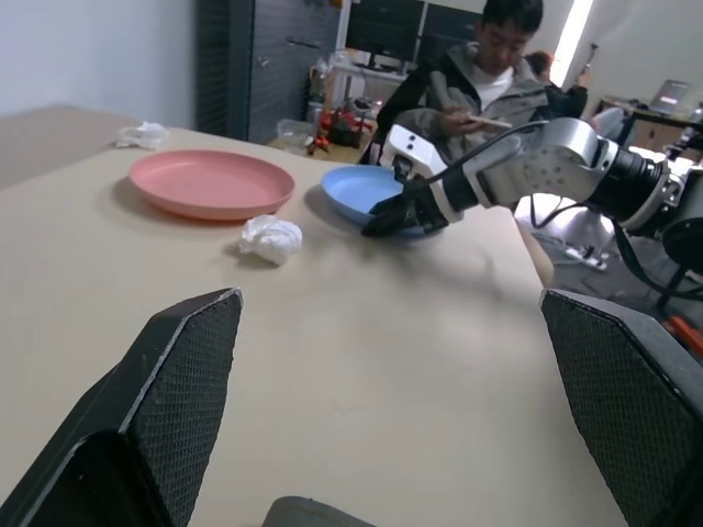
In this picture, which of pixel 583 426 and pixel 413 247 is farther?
pixel 413 247

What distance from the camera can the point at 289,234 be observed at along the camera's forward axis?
412 millimetres

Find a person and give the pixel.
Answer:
(483, 77)

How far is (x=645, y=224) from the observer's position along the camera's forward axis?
0.39 m

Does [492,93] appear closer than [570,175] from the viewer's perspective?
No

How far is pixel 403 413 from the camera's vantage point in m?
0.28

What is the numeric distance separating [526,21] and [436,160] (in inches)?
36.76

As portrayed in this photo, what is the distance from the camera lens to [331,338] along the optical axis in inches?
13.18

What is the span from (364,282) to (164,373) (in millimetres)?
355

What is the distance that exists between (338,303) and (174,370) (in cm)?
31.1

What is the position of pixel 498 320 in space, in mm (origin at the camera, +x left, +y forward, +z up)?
(-136, 400, -50)

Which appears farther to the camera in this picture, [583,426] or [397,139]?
[397,139]

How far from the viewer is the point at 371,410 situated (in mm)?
278

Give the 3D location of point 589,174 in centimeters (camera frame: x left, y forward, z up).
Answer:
(-20.8, 37.5, 8.1)

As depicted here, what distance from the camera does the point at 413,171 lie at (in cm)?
44.9

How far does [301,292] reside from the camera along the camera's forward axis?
38.4 cm

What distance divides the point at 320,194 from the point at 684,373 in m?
0.55

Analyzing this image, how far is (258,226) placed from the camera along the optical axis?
0.42m
